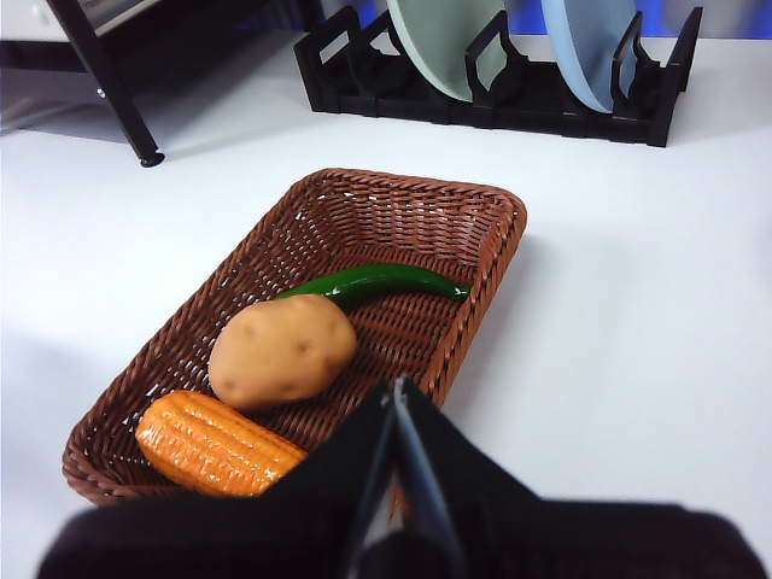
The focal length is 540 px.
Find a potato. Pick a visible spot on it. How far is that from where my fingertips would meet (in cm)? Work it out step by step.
Where the fingertips would meet: pixel (399, 418), depth: about 12.3 cm
Potato: pixel (285, 349), depth: about 31.2 cm
Forward = object depth - fingertip depth = 31.2 - 12.3 = 18.9 cm
Right of the fingertips: about -6.4 cm
Down from the fingertips: about 0.6 cm
Straight-line distance = sqrt(forward^2 + right^2 + down^2) = sqrt(18.9^2 + (-6.4)^2 + 0.6^2) = 20.0 cm
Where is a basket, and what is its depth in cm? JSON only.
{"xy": [341, 217], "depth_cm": 45.4}
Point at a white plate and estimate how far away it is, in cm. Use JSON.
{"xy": [436, 29], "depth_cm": 55.2}
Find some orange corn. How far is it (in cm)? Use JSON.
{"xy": [202, 445], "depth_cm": 29.3}
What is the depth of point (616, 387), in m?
0.343
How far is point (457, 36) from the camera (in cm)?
57.8
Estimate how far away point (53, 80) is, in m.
0.600
